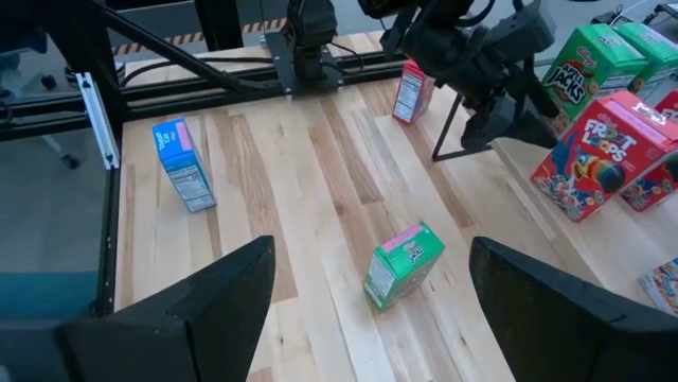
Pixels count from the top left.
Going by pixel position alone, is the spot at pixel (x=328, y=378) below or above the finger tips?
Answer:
below
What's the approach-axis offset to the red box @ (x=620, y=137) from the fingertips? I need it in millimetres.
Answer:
214 millimetres
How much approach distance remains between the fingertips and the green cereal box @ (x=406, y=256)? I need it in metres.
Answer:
0.233 metres
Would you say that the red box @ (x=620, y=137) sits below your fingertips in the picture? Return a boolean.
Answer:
false
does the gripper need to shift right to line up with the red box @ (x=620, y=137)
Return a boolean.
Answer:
true
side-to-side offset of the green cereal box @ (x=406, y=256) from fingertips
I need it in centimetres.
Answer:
5.7 centimetres to the right
